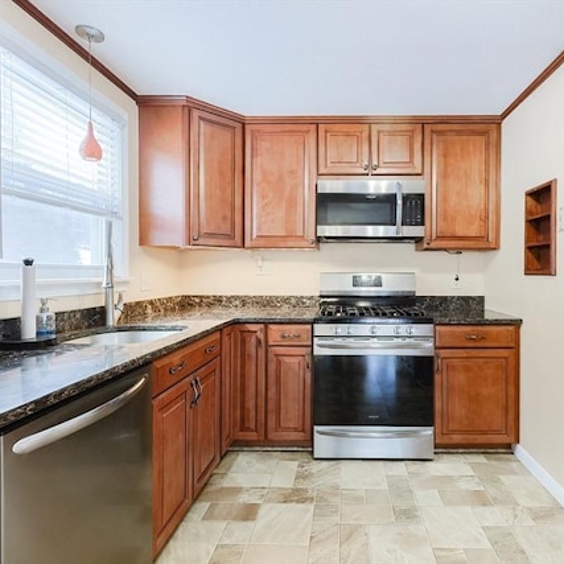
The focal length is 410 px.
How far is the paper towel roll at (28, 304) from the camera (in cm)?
155.0
